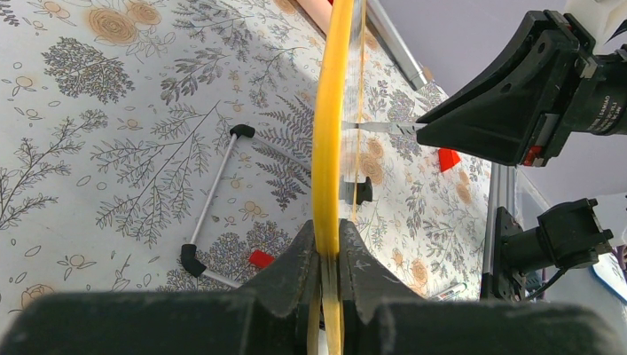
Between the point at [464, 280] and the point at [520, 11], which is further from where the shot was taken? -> point at [520, 11]
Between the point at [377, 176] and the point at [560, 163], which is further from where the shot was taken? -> point at [560, 163]
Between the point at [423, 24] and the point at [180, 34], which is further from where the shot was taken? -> point at [423, 24]
